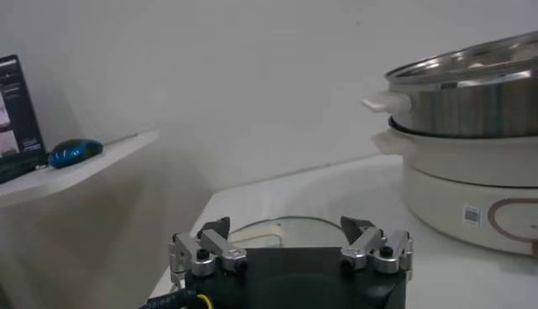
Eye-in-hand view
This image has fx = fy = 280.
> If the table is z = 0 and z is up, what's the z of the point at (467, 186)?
8.8 cm
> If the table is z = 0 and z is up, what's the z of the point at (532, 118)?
16.1 cm
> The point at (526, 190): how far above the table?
8.7 cm
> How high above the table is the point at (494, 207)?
6.7 cm
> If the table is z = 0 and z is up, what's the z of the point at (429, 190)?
7.1 cm
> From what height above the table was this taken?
25.9 cm
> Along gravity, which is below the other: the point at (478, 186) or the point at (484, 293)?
the point at (484, 293)
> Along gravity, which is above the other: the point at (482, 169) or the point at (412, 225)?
the point at (482, 169)
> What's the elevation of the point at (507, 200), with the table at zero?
7.6 cm
